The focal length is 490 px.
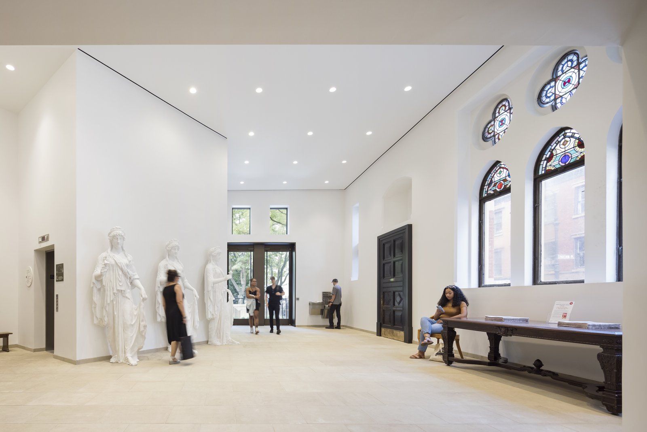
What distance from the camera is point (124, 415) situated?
13.1ft

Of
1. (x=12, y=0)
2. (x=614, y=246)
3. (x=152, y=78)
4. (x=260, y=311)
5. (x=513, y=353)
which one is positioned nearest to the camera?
(x=12, y=0)

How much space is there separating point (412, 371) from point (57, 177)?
6.16m

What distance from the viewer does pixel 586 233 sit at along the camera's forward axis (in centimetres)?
531

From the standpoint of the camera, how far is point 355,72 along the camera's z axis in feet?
25.7

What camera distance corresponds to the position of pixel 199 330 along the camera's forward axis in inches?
378

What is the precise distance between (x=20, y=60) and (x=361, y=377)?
690cm

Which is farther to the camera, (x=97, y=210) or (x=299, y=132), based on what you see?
(x=299, y=132)

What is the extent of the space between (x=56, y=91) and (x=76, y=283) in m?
3.22

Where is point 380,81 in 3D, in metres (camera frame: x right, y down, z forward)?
(0.94, -2.24, 8.13)

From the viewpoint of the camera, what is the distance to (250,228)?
1655cm

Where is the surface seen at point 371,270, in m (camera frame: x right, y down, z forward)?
(1.31, 1.47, 13.24)

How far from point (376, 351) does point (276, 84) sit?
16.3ft

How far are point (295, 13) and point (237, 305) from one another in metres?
14.3

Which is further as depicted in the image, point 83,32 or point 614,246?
point 614,246

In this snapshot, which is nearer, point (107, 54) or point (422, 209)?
point (107, 54)

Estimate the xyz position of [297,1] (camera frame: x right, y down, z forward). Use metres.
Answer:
(-0.14, -1.16, 2.64)

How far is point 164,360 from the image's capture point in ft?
24.1

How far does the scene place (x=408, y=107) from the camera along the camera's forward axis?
9297mm

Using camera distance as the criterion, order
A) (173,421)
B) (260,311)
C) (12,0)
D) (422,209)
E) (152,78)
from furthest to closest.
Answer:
(260,311) > (422,209) > (152,78) > (173,421) > (12,0)

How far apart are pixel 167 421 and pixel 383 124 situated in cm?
776

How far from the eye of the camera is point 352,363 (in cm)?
714

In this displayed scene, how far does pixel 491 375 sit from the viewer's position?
241 inches
